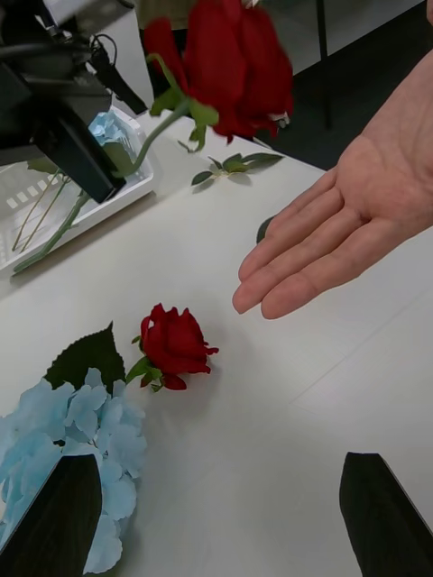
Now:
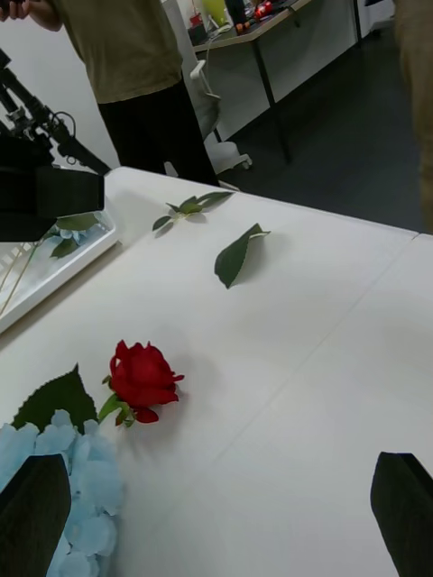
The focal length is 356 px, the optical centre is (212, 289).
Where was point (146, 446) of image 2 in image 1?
[171, 413]
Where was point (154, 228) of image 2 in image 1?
[193, 183]
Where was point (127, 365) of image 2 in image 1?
[165, 331]
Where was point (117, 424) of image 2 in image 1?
[142, 385]
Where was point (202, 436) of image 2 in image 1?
[231, 413]
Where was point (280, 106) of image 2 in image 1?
[330, 61]
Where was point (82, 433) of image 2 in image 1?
[111, 393]
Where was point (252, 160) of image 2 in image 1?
[289, 118]
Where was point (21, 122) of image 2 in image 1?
[57, 38]
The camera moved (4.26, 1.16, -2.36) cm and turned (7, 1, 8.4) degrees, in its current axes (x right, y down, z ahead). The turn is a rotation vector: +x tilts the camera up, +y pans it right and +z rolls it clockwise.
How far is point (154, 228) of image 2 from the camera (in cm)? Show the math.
In image 1: (193, 183)
Lens distortion: small
Corrected for the turn = (193, 183) rotated by (-7, -1, -8.4) degrees = (176, 233)
Shift in x = 176 - 154 = 22 px
Pixels from centre = 176 - 212 = -36 px
Depth = (focal length * move right - pixels from centre * move ahead) / shift = (356 * 4.26 - (-36) * (-2.36)) / 22 = (1516.56 - 84.96) / 22 = 1431.6 / 22 = 65.1 cm
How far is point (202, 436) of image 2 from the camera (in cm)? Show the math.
In image 1: (231, 413)
Lens distortion: small
Corrected for the turn = (231, 413) rotated by (-7, -1, -8.4) degrees = (248, 460)
Shift in x = 248 - 202 = 46 px
Pixels from centre = 248 - 212 = 36 px
Depth = (focal length * move right - pixels from centre * move ahead) / shift = (356 * 4.26 - 36 * (-2.36)) / 46 = (1516.56 - (-84.96)) / 46 = 1601.52 / 46 = 34.8 cm
